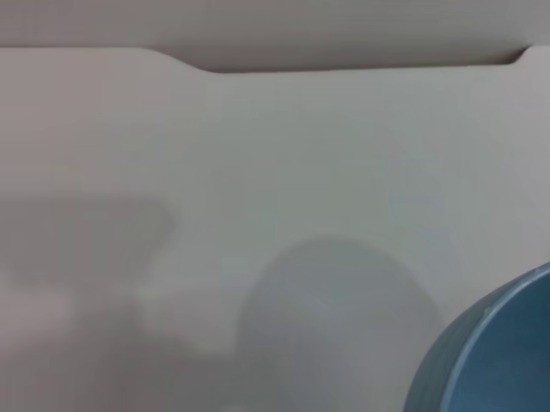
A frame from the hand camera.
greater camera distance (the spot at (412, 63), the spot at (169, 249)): The spot at (412, 63)
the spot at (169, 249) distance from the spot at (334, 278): 4in
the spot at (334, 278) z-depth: 14in
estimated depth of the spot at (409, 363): 13in
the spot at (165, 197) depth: 13in
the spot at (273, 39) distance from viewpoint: 16in
